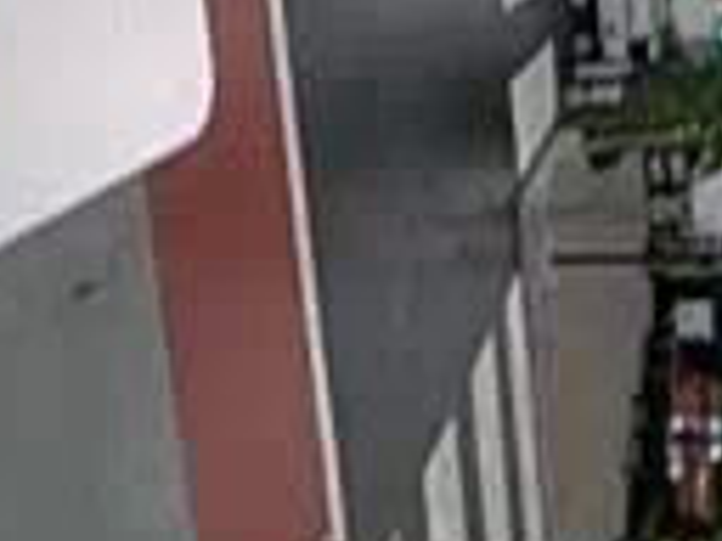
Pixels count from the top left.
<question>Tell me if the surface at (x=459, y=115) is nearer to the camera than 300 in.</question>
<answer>yes</answer>
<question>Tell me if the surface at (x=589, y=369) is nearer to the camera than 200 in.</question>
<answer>no</answer>
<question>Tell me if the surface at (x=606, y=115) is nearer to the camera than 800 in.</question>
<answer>yes</answer>
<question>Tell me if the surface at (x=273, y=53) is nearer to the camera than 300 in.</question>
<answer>yes</answer>
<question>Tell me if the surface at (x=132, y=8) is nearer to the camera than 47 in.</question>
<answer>yes</answer>
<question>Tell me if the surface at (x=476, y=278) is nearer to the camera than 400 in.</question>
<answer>yes</answer>
